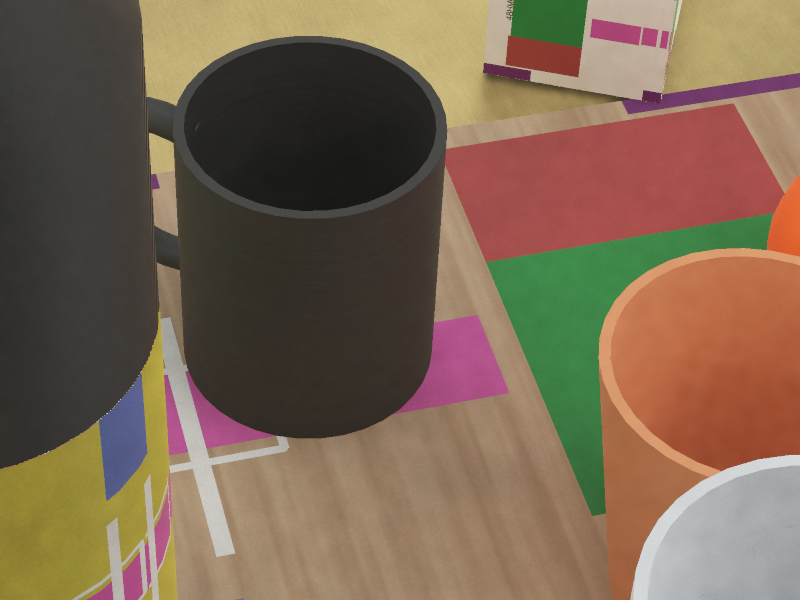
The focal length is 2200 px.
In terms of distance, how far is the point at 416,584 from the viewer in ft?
1.995

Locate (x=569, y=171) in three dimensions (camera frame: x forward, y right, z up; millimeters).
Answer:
(726, 56, 42)

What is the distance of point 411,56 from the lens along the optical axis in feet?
2.509

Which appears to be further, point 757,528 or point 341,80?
point 341,80

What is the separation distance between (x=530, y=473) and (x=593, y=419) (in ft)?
0.094

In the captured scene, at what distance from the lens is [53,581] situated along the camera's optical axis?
465mm

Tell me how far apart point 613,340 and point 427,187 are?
0.074 meters

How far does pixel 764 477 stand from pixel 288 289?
0.158 meters

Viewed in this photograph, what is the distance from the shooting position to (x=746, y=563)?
1.702ft

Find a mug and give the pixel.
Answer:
(297, 279)

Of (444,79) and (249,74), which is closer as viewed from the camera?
(249,74)

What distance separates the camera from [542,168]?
72.7 cm

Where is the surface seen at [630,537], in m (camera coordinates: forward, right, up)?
(0.568, 0.059, -0.061)

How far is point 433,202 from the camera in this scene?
1.984 ft

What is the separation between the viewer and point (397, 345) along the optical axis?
629 mm

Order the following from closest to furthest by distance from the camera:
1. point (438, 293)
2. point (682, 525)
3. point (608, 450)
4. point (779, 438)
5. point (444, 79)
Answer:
point (682, 525), point (608, 450), point (779, 438), point (438, 293), point (444, 79)

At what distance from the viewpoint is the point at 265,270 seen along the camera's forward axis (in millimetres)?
595

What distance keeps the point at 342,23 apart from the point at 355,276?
20.1 centimetres
